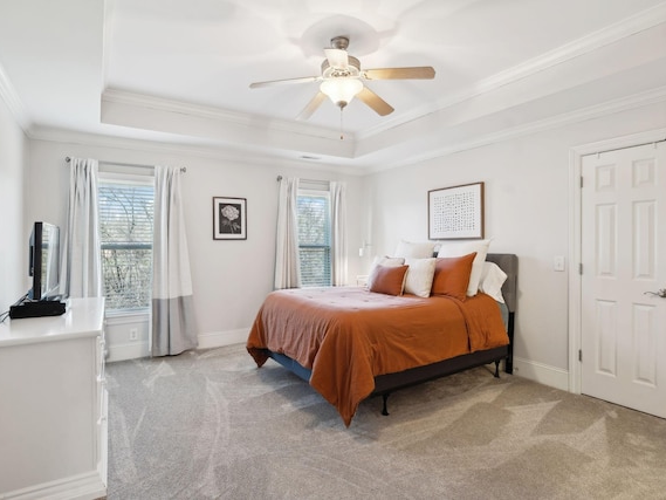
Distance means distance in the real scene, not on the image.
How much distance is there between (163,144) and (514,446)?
14.0ft

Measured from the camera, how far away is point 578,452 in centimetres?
229

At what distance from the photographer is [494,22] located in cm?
242

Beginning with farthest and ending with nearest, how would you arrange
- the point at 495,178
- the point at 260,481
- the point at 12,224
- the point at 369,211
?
1. the point at 369,211
2. the point at 495,178
3. the point at 12,224
4. the point at 260,481

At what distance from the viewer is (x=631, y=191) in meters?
2.94

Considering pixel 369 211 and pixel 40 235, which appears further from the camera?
pixel 369 211

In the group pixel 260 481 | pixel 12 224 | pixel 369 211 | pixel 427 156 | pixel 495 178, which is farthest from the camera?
pixel 369 211

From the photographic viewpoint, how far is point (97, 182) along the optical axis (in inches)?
152

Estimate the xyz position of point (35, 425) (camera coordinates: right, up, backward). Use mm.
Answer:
(-1382, -815, -1682)

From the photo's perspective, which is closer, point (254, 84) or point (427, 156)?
point (254, 84)

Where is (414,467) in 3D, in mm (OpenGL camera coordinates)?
(461, -1234, -2121)

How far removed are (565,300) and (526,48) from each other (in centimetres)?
211

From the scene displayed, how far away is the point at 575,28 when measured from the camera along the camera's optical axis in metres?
2.49

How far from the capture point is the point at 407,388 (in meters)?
3.02

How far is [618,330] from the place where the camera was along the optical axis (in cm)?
304

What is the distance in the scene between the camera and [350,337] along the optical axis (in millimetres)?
2517

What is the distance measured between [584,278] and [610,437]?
127 cm

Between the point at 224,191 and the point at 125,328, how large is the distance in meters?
1.94

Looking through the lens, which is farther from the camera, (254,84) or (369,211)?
(369,211)

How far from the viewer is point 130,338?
13.3 feet

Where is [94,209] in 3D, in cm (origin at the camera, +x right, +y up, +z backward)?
(-248, 43, -378)

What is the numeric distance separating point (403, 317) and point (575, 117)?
2.30m

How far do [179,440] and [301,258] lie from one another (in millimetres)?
3183
